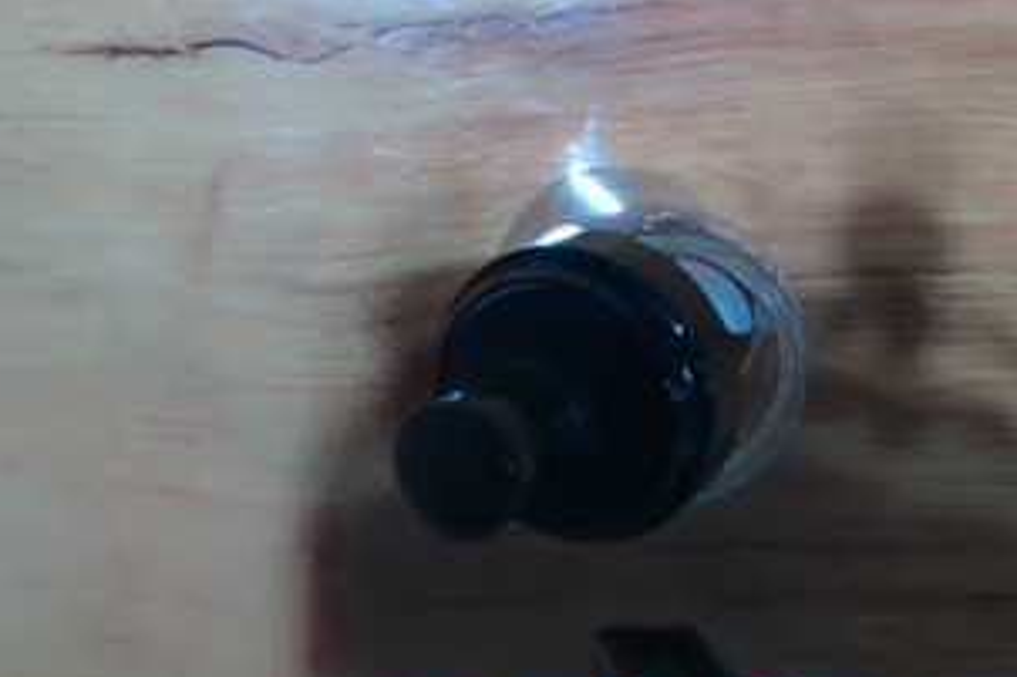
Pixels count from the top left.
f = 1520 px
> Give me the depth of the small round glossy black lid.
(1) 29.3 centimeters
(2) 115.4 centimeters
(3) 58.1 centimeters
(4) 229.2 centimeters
(1) 29.3 centimeters
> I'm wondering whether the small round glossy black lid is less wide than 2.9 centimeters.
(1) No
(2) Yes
(1) No
